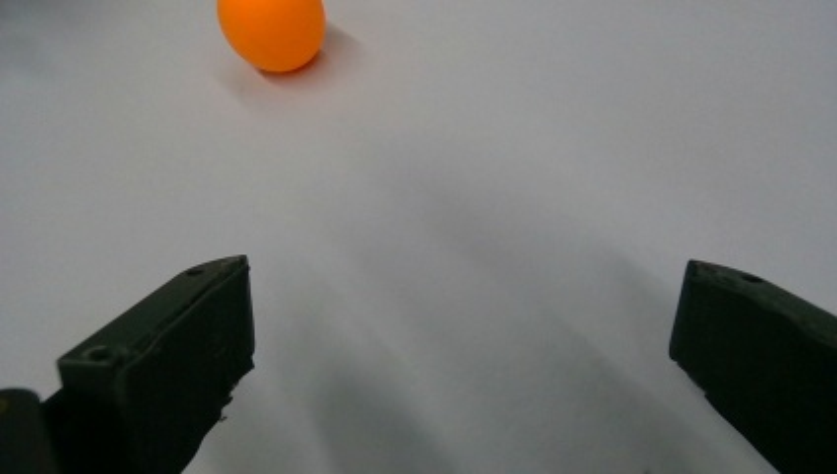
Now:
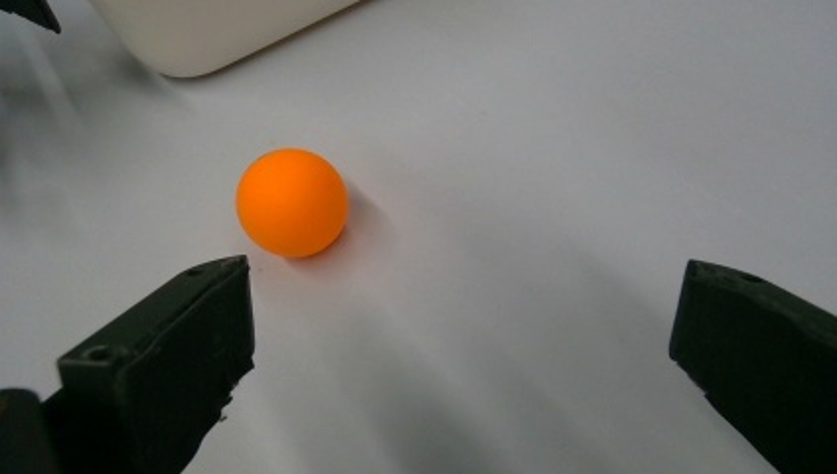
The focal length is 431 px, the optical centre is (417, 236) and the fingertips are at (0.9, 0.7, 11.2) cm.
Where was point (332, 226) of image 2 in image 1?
[309, 45]
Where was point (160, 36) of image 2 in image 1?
out of view
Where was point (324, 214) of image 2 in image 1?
[301, 32]
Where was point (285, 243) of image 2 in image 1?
[264, 56]
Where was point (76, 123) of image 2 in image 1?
out of view
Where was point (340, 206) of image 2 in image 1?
[317, 28]
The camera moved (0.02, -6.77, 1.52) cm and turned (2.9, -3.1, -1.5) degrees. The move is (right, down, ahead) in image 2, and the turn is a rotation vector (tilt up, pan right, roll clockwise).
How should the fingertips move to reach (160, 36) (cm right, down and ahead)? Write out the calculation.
Same point in image 1: out of view, so can't triangulate
Depth by eye ~ 21.6 cm
Right of the camera ~ -13.0 cm
Down from the camera ~ -10.2 cm
Offset = (right, down, depth) - fingertips = (-13.0, -10.2, 21.6) - (0.9, 0.7, 11.2) = (-13.9, -10.9, 10.4) cm
Would the fingertips close on that exact spot? no
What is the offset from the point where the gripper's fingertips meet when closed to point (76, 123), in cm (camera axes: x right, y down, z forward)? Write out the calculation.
Same point in image 1: out of view, so can't triangulate
Depth by eye ~ 23.5 cm
Right of the camera ~ -18.9 cm
Down from the camera ~ -6.3 cm
Offset = (right, down, depth) - fingertips = (-18.9, -6.3, 23.5) - (0.9, 0.7, 11.2) = (-19.8, -7.0, 12.3) cm
Would the fingertips close on that exact spot? no
